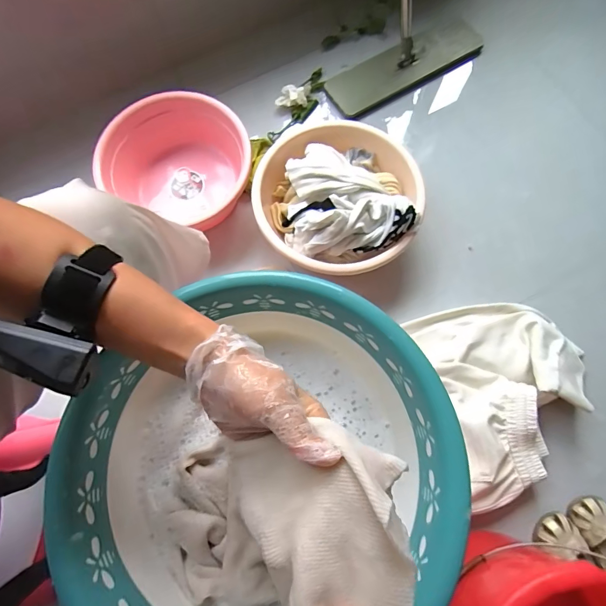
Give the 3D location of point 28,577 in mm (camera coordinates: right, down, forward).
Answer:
(-318, 319, 435)

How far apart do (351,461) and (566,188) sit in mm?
968

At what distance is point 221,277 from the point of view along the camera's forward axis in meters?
0.39

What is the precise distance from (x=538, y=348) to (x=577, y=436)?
19.3cm

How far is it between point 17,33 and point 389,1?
856 millimetres

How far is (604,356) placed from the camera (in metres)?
0.76

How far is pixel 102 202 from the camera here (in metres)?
0.33

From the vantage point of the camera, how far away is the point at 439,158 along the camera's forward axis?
223.0 cm

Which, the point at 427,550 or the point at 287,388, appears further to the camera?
the point at 427,550

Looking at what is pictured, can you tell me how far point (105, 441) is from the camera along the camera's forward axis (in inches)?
15.22

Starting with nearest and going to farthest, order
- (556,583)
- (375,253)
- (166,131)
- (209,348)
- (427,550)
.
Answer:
(209,348) < (427,550) < (556,583) < (375,253) < (166,131)

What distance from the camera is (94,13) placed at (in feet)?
2.69

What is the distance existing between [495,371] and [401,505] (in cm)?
42.1

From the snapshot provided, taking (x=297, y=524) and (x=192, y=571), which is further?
(x=192, y=571)

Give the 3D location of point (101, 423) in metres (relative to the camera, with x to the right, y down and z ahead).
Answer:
(-0.202, 0.121, 0.376)

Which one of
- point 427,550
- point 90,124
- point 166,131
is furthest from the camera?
point 90,124

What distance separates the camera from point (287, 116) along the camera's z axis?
35.70 inches

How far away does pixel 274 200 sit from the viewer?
2.610 feet

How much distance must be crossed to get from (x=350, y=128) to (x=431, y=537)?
71.0cm

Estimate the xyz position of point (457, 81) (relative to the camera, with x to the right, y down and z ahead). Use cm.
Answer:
(95.8, -137.2, 232.1)

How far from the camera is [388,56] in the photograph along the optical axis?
93.0 centimetres

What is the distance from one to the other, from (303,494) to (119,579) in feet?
0.80

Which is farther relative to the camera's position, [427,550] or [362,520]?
[427,550]
